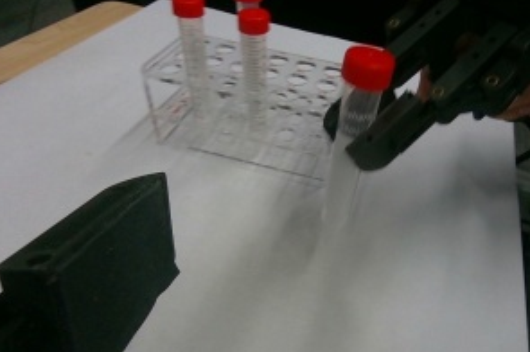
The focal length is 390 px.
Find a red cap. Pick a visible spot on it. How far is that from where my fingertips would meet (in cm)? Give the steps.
Where the fingertips would meet: pixel (356, 200), depth ≈ 11.4 cm
Red cap: pixel (369, 61), depth ≈ 15.5 cm
Ahead = object depth - fingertip depth = 15.5 - 11.4 = 4.1 cm
Right of the fingertips ≈ 0.9 cm
Down from the fingertips ≈ -5.2 cm
Total distance = √(ahead² + right² + down²) = √(4.1² + 0.9² + (-5.2)²) = 6.7 cm
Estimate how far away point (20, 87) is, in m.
0.381
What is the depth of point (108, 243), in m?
0.067
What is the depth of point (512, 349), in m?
0.237
